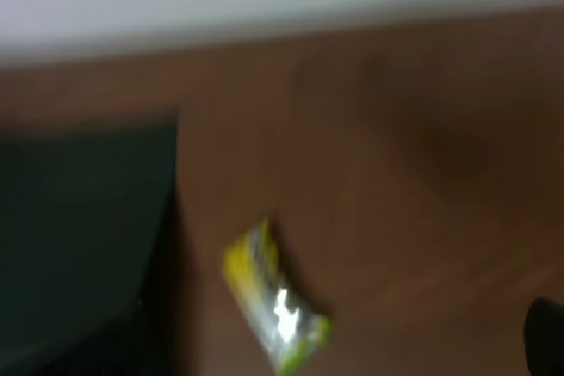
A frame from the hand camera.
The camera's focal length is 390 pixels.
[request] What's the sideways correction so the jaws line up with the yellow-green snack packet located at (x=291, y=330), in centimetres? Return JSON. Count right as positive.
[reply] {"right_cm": -4}
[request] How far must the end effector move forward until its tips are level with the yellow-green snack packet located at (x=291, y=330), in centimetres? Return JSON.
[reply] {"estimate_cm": 19}
